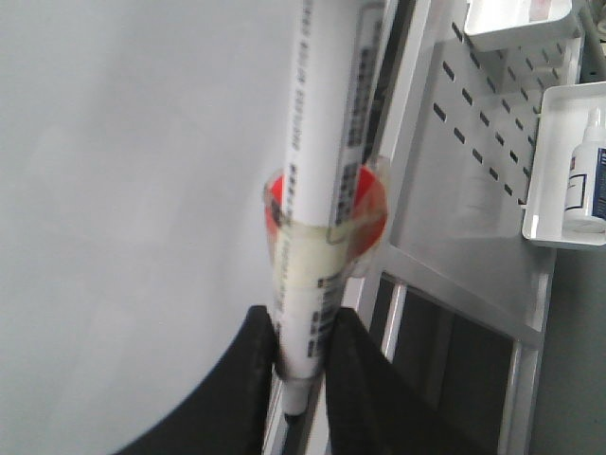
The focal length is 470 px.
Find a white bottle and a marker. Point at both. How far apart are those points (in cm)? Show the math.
White bottle: pixel (585, 194), depth ≈ 49.2 cm
Marker: pixel (337, 37), depth ≈ 7.9 cm
Difference in the image plane ≈ 28.9 cm
Depth difference = 49.2 − 7.9 = 41.3 cm
Straight-line distance = √(difference in the image plane² + depth difference²) = √(28.9² + 41.3²) = 50.4 cm
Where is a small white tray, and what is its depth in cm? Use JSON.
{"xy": [497, 24], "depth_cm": 40.3}
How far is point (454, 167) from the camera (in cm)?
41.2
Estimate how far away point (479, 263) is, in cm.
45.3
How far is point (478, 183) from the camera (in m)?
0.451
